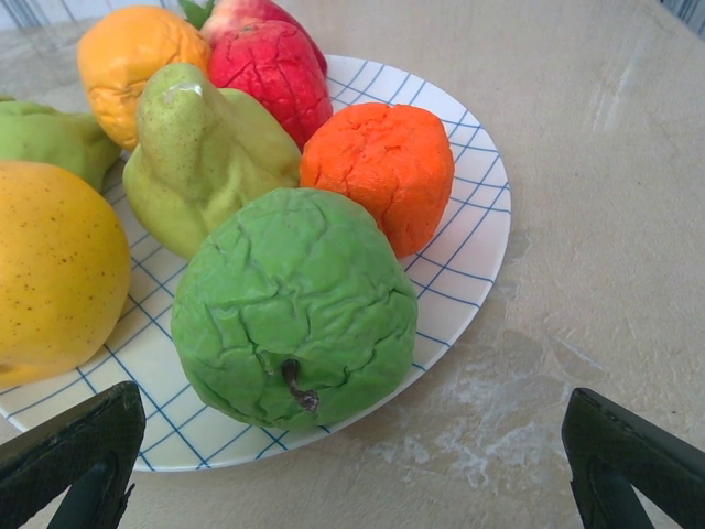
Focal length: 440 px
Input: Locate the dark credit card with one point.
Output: Dark credit card not found
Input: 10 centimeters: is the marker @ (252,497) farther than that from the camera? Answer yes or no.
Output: Marker not visible
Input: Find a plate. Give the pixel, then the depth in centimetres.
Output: (468,248), 18 centimeters
